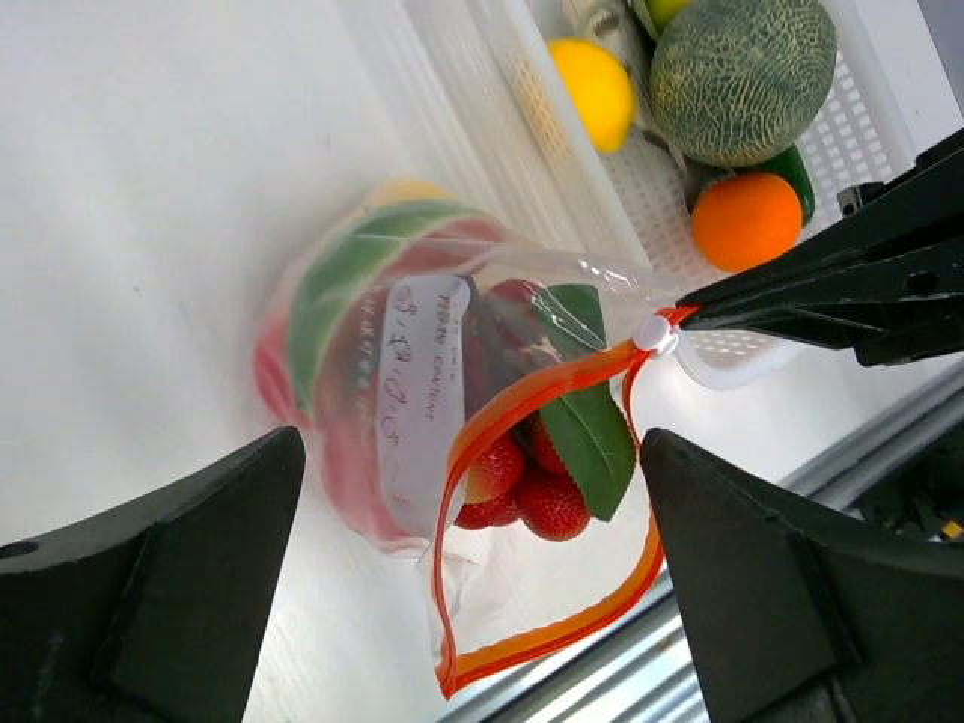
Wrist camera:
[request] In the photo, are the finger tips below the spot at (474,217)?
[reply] yes
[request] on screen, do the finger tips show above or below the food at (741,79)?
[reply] below
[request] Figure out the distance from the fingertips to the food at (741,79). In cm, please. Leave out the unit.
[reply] 33.6
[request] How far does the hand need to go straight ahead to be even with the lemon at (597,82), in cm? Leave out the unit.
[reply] 32.7
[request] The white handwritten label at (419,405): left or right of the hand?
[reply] left
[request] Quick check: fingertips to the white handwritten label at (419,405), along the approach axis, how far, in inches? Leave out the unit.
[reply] 2.4
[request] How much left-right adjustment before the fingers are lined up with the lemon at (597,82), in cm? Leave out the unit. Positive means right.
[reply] +7.7
